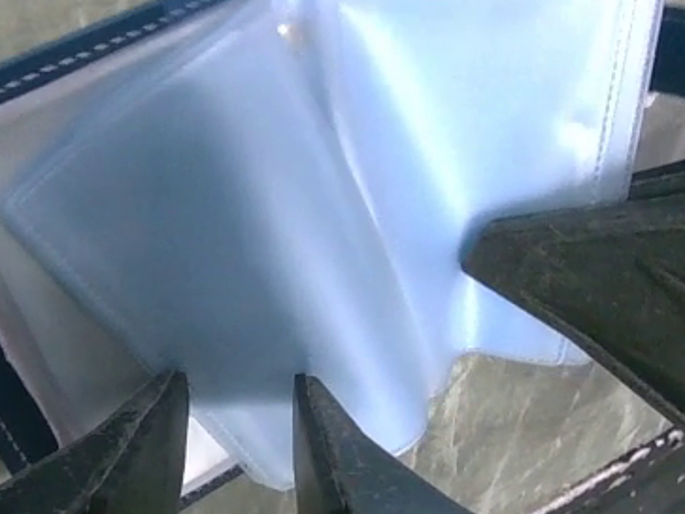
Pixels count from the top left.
<question>How far apart, point to point, are the point at x=442, y=171 and the point at x=333, y=2? In cm, please. Round it.</question>
<answer>4 cm.</answer>
<question>Tell me the distance from the viewpoint to the point at x=178, y=382. In cm, please. Round it.</question>
<answer>14 cm.</answer>
<question>Length of the straight line joining the point at x=138, y=450 and the point at x=178, y=382? In cm, please. Round it.</question>
<answer>4 cm.</answer>
<question>What's the distance from my viewpoint to the point at x=333, y=2? In cm, please. Round it.</question>
<answer>13 cm.</answer>
<question>Can you estimate how far the point at x=570, y=479 is from the point at x=12, y=242? In cm, please. Round it.</question>
<answer>21 cm.</answer>
